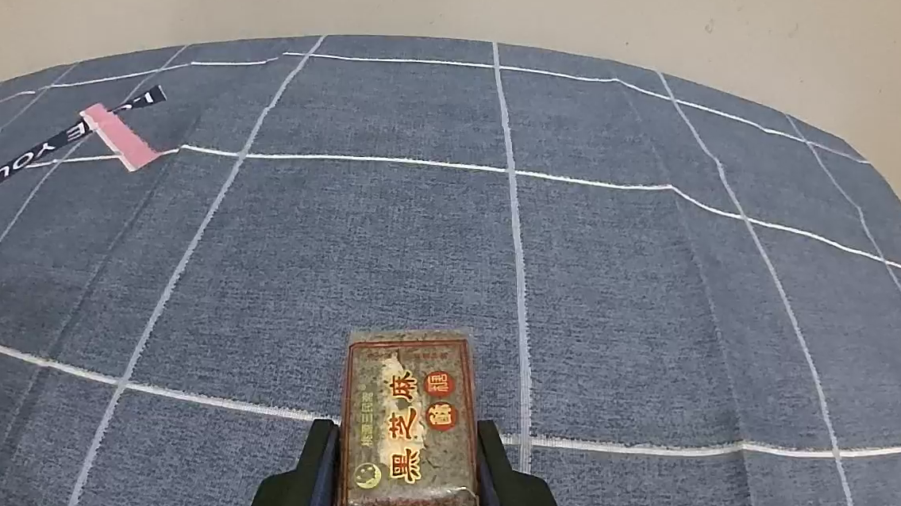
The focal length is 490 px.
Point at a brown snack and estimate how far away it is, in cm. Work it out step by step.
Location: (406, 477)
Edges: (341, 435), (474, 435)
Span in the image = 474 - 341 = 133 px
Physical span ≈ 3.0 cm
Distance from the camera = focal length * physical span / span in the image = 490 * 3.0 / 133 = 11.1 cm
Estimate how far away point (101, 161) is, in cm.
22.1
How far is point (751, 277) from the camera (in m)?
0.169
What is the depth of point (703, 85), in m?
0.297
